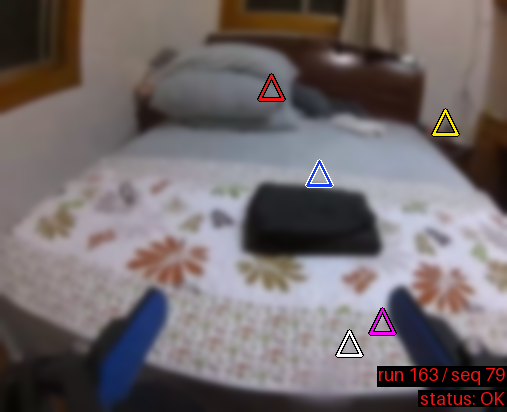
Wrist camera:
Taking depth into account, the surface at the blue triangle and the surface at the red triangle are 59.7cm apart.
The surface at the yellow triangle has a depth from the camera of 190.4cm.
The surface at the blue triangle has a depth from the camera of 100.2cm.
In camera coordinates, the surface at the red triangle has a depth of 130.2cm.
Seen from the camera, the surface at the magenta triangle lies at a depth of 42.2cm.
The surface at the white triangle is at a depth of 39.2cm.
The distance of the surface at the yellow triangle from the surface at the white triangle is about 237.4cm.
